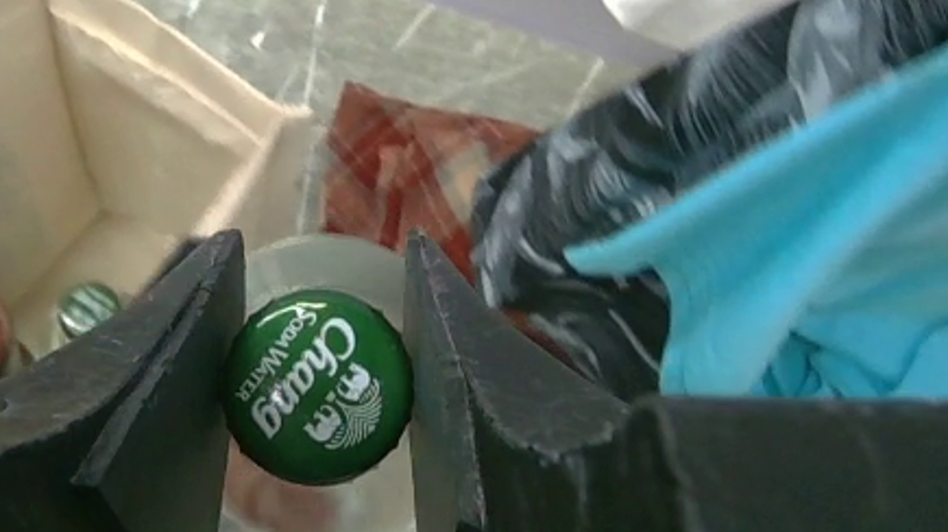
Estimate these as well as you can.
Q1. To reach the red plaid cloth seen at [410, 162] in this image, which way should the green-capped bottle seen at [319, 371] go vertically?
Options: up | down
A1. up

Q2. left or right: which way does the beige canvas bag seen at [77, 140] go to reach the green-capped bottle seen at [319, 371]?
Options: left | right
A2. right

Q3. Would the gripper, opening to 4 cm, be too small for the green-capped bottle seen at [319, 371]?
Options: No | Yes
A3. No

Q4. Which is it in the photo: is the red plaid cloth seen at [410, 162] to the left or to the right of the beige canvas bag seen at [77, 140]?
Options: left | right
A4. right

